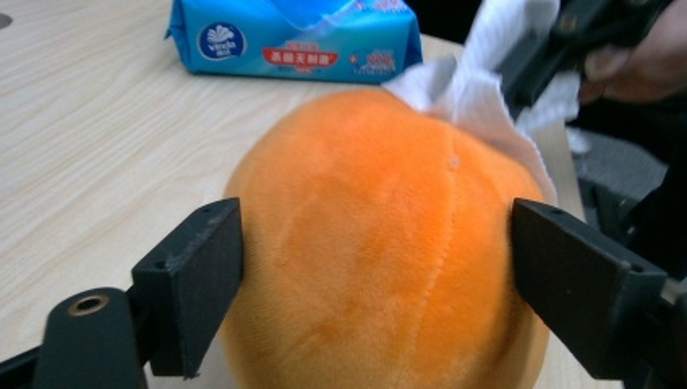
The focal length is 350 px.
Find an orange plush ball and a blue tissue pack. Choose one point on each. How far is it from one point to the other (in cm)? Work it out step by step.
Orange plush ball: at (378, 305), depth ≈ 7.9 cm
Blue tissue pack: at (344, 41), depth ≈ 28.3 cm
Gap across the image ≈ 14.9 cm
Depth gap = 28.3 − 7.9 = 20.4 cm
Straight-line distance = √(gap across the image² + depth gap²) = √(14.9² + 20.4²) = 25.3 cm
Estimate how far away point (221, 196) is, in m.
0.21
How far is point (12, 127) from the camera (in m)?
0.22
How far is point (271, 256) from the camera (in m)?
0.08
